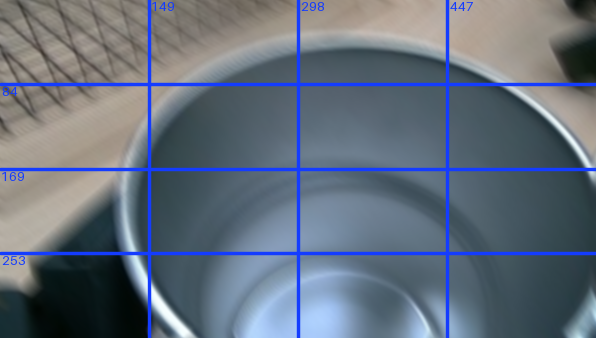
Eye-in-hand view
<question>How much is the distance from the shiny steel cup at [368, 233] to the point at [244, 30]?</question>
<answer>173 millimetres</answer>
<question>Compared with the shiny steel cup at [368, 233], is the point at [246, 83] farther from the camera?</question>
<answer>no</answer>
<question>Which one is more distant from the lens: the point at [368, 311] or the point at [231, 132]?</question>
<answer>the point at [368, 311]</answer>
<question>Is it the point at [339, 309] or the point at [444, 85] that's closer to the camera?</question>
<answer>the point at [444, 85]</answer>
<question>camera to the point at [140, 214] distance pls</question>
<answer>64 millimetres</answer>
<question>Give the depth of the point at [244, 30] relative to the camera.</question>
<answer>263 millimetres</answer>
